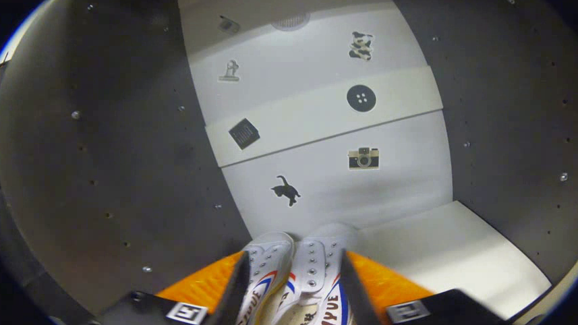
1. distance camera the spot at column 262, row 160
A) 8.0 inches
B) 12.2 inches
B)
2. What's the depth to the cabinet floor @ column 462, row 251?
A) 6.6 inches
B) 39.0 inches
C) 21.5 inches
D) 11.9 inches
A)
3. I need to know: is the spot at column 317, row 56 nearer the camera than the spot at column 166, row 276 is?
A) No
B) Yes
A)
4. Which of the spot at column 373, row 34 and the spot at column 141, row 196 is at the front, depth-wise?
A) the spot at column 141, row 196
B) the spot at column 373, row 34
A)
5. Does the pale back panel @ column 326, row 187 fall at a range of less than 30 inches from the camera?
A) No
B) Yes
B)
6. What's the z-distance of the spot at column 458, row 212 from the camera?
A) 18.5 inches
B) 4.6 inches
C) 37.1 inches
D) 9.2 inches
D)
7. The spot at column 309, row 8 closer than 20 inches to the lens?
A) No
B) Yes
B)
